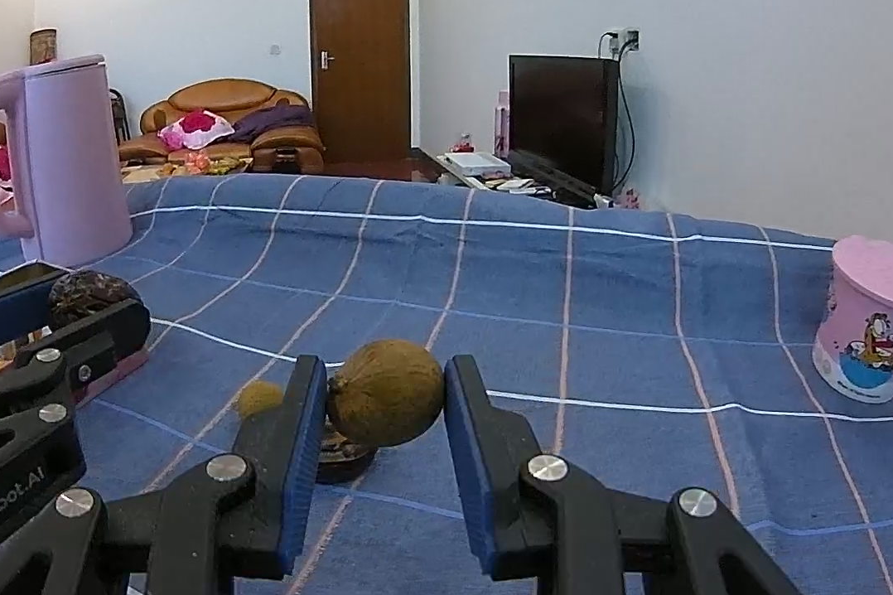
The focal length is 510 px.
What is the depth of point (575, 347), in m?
0.316
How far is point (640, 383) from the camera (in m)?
0.272
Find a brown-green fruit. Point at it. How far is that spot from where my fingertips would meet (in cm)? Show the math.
Where the fingertips would meet: at (383, 378), depth ≈ 12.9 cm
Brown-green fruit: at (385, 394), depth ≈ 11.2 cm
Ahead = object depth − fingertip depth = 11.2 − 12.9 = -1.7 cm
Right of the fingertips ≈ 0.0 cm
Down from the fingertips ≈ -0.1 cm
Distance = √(ahead² + right² + down²) = √((-1.7)² + 0.0² + (-0.1)²) = 1.7 cm
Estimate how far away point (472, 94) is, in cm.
311.6
